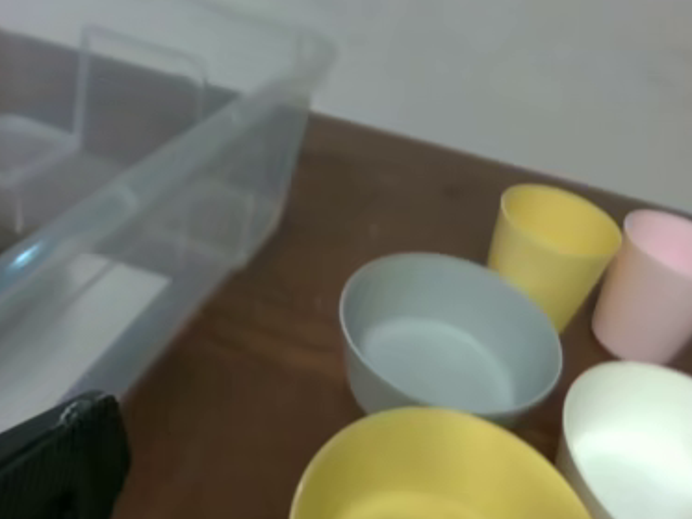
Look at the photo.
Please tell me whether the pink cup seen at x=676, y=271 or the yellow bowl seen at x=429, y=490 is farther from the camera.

the pink cup

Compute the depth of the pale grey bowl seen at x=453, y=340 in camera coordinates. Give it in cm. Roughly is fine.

37 centimeters

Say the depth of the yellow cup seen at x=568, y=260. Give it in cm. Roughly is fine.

34 centimeters

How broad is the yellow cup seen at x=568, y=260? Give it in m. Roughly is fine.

0.07 meters

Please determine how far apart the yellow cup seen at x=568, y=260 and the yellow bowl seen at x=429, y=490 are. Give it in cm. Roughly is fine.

14 centimeters

